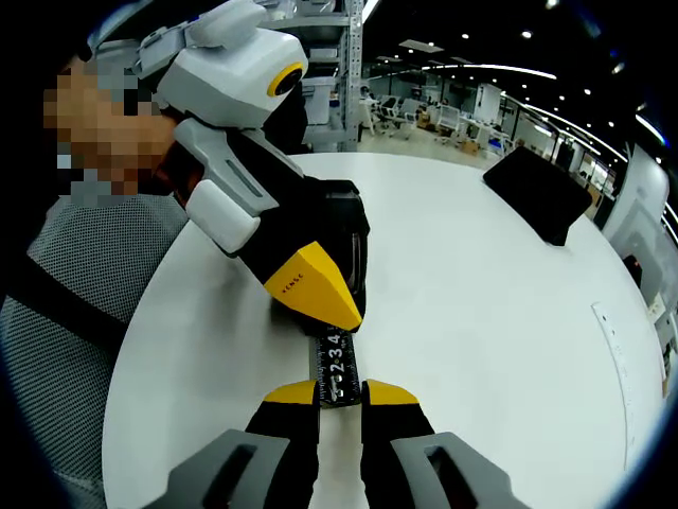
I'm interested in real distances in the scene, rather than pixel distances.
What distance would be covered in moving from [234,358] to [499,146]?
16.188ft

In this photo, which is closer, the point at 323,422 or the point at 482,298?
the point at 323,422

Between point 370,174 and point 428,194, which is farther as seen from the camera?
point 370,174

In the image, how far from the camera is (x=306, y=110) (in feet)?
2.709

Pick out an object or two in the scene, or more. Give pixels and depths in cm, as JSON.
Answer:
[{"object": "tape measure", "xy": [339, 239], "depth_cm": 12.0}, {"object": "blade", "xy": [336, 366], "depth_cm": 11.6}]

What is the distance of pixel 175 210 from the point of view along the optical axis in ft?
0.831

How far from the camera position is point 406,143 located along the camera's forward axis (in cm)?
309.8

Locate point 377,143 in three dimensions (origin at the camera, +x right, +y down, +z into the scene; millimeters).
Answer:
(534, -1880, 2936)

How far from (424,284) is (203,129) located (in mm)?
199

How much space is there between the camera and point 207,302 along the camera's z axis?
0.557 ft

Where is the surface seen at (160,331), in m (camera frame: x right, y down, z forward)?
(-0.159, 0.054, 0.144)

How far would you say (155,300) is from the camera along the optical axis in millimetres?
165

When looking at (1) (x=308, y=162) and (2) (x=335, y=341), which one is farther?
(1) (x=308, y=162)

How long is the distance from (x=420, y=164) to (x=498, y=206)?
19.0 centimetres

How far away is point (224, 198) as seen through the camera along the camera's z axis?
77 millimetres

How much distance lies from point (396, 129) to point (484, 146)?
5.683 feet

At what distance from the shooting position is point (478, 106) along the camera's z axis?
3183 millimetres

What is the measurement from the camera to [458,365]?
0.139m
